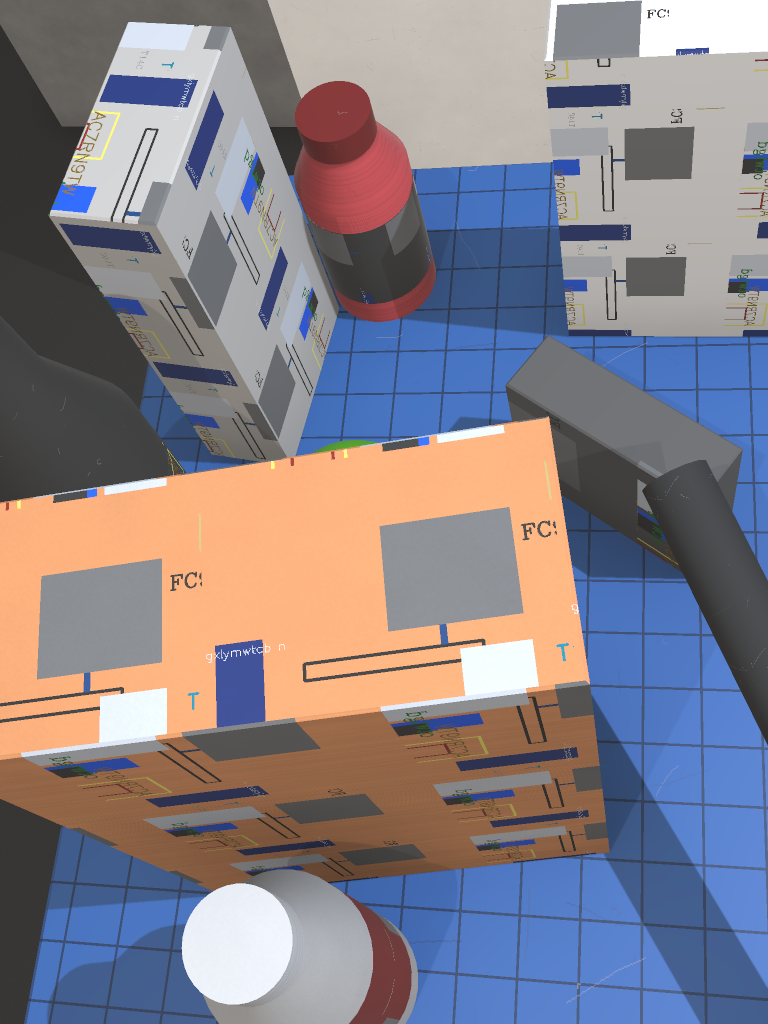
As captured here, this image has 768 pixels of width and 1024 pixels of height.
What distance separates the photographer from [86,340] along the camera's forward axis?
1424mm

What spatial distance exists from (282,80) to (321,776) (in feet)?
4.095

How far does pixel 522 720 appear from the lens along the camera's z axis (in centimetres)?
27.9

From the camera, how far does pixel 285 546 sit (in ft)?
0.929

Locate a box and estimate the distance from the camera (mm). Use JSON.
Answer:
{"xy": [201, 238], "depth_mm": 422}

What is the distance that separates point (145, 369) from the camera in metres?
1.392

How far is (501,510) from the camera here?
0.909 ft

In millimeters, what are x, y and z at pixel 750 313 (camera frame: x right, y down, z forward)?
(152, -82, 513)

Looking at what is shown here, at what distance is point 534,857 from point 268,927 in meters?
0.154

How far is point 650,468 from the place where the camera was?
435 mm

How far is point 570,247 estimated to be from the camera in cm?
48.6

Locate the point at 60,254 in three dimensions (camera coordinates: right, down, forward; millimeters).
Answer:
(-387, -308, 1483)

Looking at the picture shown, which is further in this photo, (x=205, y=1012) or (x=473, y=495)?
(x=205, y=1012)

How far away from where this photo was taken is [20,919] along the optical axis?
1161 millimetres

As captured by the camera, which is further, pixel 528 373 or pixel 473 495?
pixel 528 373

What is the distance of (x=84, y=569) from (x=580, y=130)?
24.0 cm

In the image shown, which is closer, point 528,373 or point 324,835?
point 324,835
